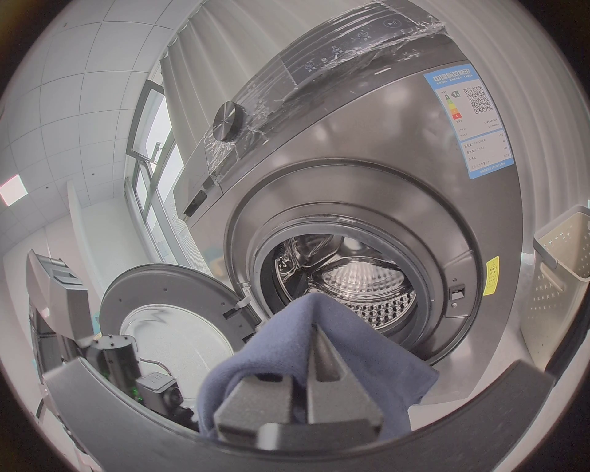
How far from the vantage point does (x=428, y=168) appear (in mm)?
118

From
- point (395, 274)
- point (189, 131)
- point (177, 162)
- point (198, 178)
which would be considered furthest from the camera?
point (177, 162)

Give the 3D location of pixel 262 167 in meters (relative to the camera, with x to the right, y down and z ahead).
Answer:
(-0.045, -0.091, 0.200)

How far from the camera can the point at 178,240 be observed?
226.2cm

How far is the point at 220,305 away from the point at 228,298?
24mm

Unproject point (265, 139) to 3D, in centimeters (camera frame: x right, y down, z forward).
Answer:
(-3.8, -12.1, 18.0)

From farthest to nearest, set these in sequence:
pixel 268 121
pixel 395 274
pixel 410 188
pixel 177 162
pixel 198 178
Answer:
1. pixel 177 162
2. pixel 395 274
3. pixel 198 178
4. pixel 268 121
5. pixel 410 188

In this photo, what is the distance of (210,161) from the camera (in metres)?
0.234

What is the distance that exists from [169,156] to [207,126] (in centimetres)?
130.9

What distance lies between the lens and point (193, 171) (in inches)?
10.71

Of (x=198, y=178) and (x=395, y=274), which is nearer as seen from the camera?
(x=198, y=178)

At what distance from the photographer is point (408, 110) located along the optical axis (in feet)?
0.344

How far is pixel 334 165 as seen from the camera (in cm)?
16.5

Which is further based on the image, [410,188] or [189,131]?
[189,131]

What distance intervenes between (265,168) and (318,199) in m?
0.082

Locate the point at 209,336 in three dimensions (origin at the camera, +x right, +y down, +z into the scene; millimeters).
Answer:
(-191, 225, 289)

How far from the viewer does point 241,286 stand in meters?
0.360

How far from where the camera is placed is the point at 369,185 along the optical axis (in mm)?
159

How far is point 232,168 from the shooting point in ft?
0.724

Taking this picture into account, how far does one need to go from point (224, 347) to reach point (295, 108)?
45.7 cm

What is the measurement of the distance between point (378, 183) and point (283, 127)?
0.125 m

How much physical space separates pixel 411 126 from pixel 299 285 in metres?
0.524

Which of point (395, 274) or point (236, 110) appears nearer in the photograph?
point (236, 110)
